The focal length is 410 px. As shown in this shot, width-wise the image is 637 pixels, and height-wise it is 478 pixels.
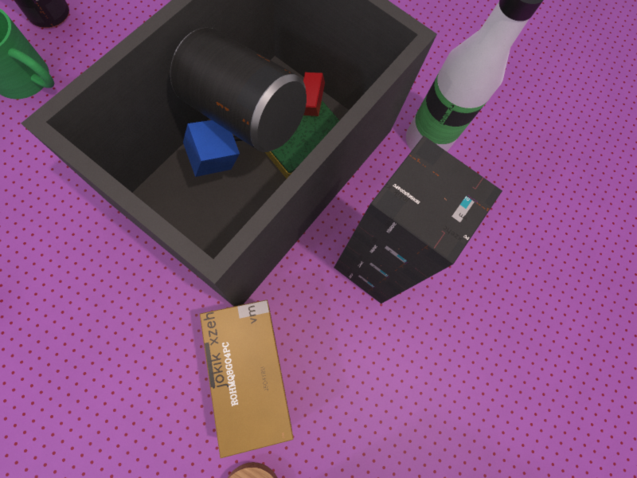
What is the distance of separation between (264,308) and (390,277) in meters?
0.121

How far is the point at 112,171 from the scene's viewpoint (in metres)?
0.429

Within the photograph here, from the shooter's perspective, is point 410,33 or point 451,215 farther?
point 410,33

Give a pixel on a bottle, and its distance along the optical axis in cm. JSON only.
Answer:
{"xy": [470, 76], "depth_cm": 39.0}

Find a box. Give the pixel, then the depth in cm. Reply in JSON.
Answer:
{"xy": [416, 222], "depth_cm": 28.1}

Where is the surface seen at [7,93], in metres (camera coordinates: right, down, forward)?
(-0.377, -0.176, 0.498)

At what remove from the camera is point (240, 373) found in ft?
1.210

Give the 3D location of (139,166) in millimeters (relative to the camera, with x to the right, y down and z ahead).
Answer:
(-202, -82, 463)

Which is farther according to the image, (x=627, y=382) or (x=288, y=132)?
(x=627, y=382)

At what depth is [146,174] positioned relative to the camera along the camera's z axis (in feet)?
1.591

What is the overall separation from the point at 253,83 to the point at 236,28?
15.1 centimetres

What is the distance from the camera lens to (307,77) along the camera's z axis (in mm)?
488

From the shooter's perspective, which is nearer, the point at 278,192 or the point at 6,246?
the point at 278,192

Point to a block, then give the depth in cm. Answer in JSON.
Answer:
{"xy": [209, 147], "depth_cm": 40.0}

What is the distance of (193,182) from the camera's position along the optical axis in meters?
0.495

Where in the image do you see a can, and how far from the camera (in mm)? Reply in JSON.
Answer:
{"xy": [238, 88], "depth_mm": 342}

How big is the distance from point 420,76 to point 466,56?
0.193m

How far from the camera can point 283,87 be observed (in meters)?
0.343

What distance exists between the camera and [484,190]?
292 mm

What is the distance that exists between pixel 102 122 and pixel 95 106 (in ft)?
0.069

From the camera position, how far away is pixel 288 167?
480 mm
